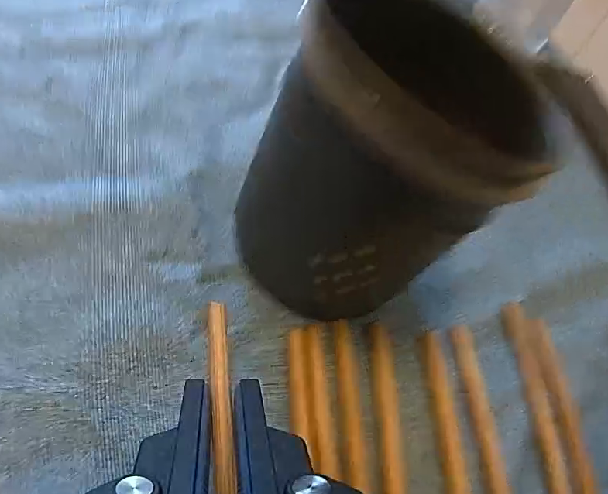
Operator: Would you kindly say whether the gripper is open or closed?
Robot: The gripper is nearly closed, with its jaws on either side of a thin wooden stick.
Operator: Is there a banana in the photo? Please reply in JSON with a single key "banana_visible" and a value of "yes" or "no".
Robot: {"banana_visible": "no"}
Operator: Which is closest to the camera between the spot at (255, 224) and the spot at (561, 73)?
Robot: spot at (255, 224)
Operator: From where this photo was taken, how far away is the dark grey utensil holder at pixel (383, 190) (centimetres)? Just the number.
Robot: 11.7
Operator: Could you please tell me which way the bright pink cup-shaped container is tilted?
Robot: The cup-shaped container is black or dark grey rather than bright pink, and its open top leans to the right.
